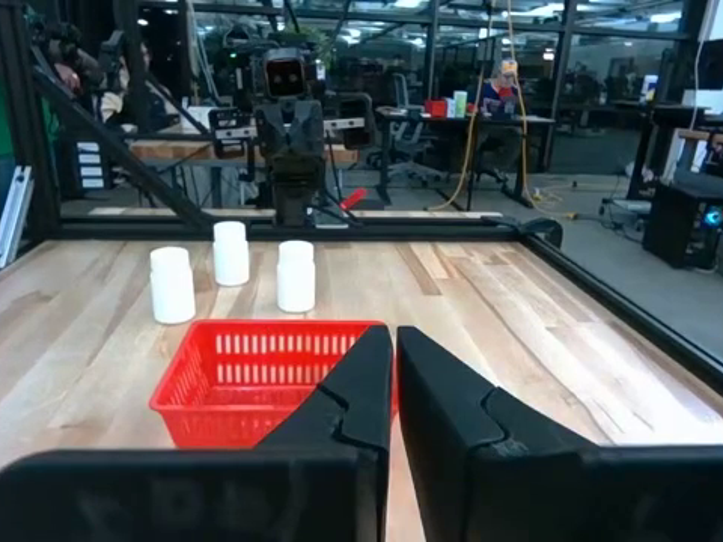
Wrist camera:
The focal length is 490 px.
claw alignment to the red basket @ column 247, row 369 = left 96 millimeters and down 153 millimeters
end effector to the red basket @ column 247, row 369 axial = 238 millimeters
